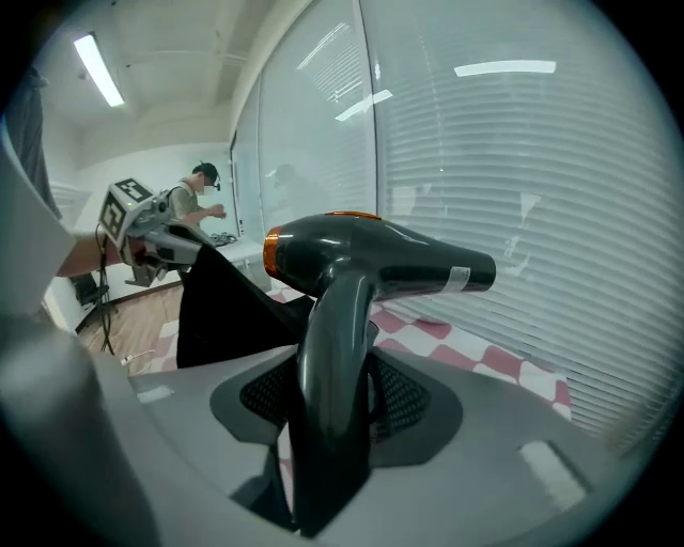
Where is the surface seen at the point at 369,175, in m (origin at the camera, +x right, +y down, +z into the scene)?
(0.077, -0.249, 0.390)

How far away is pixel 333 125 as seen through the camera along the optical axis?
0.444 metres

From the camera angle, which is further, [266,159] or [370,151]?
[266,159]

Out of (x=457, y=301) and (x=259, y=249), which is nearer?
(x=457, y=301)

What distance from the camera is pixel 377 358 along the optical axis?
8.8cm

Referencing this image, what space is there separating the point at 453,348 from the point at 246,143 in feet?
6.950

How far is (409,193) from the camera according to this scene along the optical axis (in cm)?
34.8

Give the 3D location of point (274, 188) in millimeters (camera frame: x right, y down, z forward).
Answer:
(-419, -513, 919)

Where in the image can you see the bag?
[219,310]

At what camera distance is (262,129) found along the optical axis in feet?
2.929

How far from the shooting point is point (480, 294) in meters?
0.275

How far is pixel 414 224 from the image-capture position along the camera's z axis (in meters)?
0.362

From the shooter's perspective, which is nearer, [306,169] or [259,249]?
[306,169]

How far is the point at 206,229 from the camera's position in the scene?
2.290 m

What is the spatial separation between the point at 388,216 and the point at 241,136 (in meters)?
2.204

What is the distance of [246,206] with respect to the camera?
1611 millimetres

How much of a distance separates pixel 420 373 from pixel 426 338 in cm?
29.5

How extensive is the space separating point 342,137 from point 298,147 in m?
0.303
